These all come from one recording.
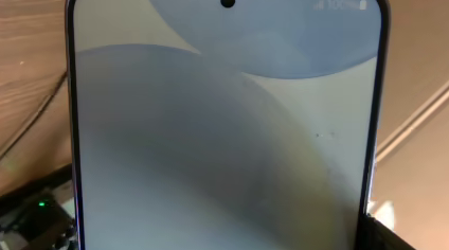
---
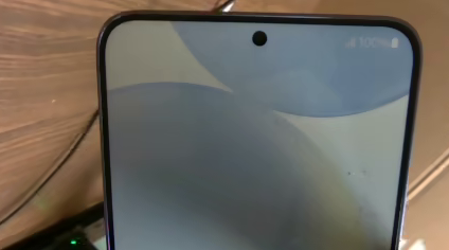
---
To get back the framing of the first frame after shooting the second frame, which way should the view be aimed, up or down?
down
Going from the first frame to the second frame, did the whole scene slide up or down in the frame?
down
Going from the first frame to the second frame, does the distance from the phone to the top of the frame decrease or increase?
increase
